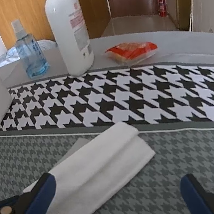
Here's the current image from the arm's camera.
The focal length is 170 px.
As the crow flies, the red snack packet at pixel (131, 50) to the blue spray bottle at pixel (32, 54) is 19cm.
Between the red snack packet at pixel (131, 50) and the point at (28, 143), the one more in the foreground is the point at (28, 143).
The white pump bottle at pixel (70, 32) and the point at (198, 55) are 22cm apart.
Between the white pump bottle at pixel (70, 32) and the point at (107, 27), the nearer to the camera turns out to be the white pump bottle at pixel (70, 32).
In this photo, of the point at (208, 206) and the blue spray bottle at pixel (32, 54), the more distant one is the blue spray bottle at pixel (32, 54).
